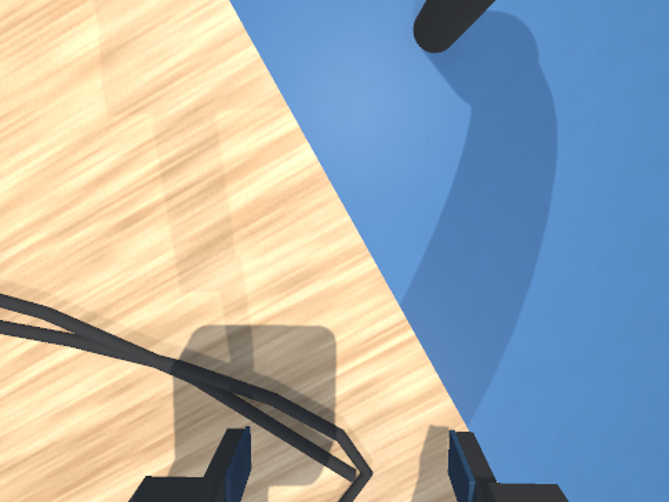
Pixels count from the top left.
| 3D dist the point at [311, 159] to the point at [29, 162] | 8.0 cm. |
| depth at the point at [432, 179] | 87.5 cm. |
| the point at [311, 159] range from camera | 12.0 cm. |
